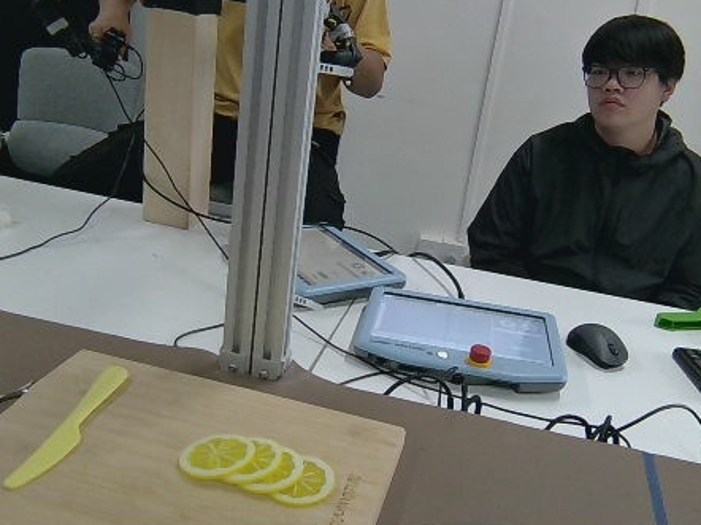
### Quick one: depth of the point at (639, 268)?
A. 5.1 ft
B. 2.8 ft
A.

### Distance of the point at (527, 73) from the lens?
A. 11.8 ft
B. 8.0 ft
B.

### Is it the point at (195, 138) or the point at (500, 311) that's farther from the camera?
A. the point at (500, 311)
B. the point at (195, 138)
B.

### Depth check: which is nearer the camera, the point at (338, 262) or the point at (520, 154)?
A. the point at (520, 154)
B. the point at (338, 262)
B.

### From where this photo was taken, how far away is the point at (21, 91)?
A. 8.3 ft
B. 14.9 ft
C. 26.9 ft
A.

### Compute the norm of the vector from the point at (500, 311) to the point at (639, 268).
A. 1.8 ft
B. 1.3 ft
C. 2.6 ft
A.

